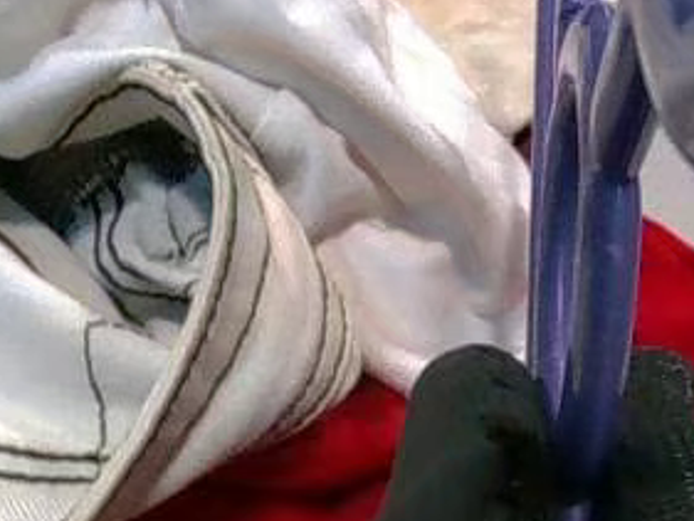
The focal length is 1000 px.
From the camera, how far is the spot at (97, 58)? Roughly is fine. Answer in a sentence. The estimated depth of the spot at (97, 58) from the camera is 20 cm.
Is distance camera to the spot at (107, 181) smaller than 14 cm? No
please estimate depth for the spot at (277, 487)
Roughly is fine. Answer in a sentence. From where the picture was taken, the spot at (277, 487) is about 18 cm away.
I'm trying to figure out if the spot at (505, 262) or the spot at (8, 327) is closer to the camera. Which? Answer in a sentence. Between the spot at (505, 262) and the spot at (8, 327), the one closer to the camera is the spot at (8, 327).
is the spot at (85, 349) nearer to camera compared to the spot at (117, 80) Yes
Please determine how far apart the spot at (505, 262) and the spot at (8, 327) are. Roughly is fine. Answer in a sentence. Taking depth into account, the spot at (505, 262) and the spot at (8, 327) are 10 cm apart.
